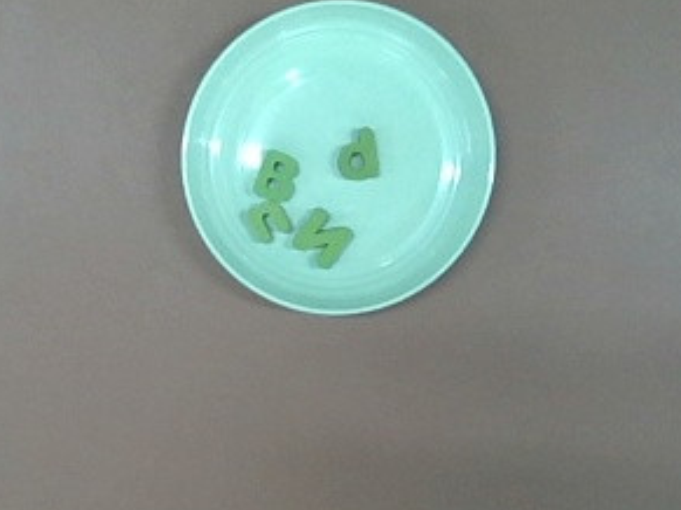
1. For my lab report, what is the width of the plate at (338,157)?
19.8 centimeters
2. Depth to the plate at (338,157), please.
59.9 centimeters
